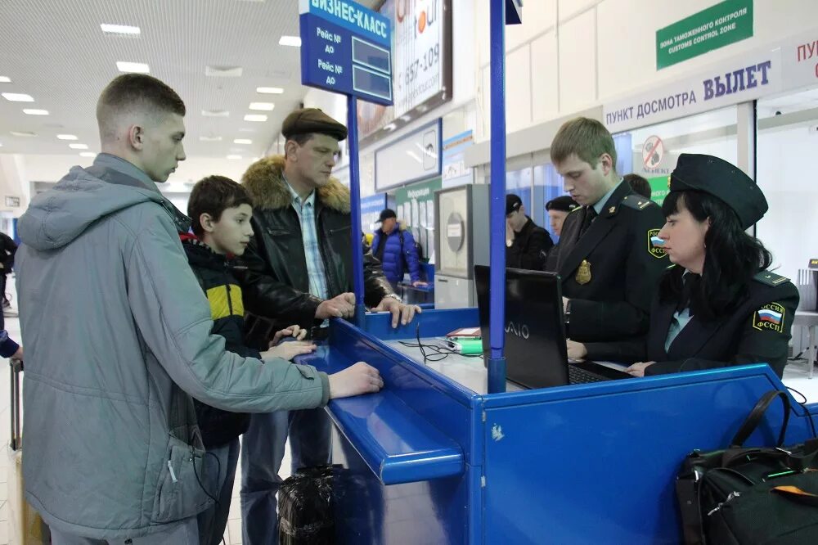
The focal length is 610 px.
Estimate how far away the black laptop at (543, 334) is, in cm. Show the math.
Edge pixels: (474, 267), (629, 376)
True size ≈ 41.1 cm
Size in pixels = √((629 - 474)² + (376 - 267)²) = 189 px
Distance = focal length × true size / size in pixels = 610 × 41.1 / 189 = 132.7 cm
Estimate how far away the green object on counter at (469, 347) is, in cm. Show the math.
Edge pixels: (454, 347), (482, 347)
True size ≈ 8.1 cm
Size in pixels = 482 - 454 = 28 px
Distance = focal length × true size / size in pixels = 610 × 8.1 / 28 = 176.5 cm
